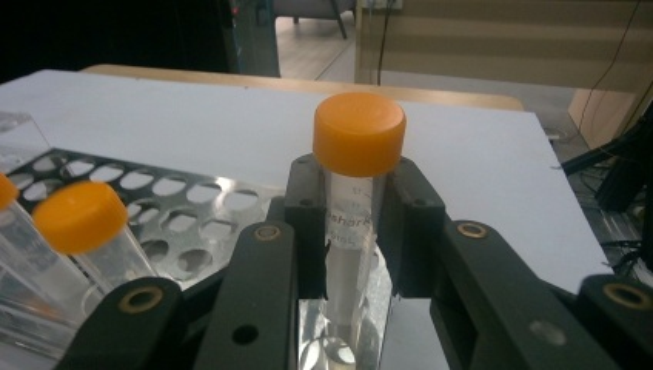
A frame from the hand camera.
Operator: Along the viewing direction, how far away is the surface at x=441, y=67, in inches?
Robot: Somewhere near 57.8 inches.
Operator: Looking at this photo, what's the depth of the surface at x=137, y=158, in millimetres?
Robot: Around 354 millimetres.
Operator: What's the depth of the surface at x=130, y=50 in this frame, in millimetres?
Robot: 1418 millimetres from the camera.
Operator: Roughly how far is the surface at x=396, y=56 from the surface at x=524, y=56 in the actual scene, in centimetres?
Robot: Best guess: 51.4 centimetres.
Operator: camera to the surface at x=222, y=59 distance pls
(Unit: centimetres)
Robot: The camera is 157.6 centimetres from the surface at x=222, y=59.
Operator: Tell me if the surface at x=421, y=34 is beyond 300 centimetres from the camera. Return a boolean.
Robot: False
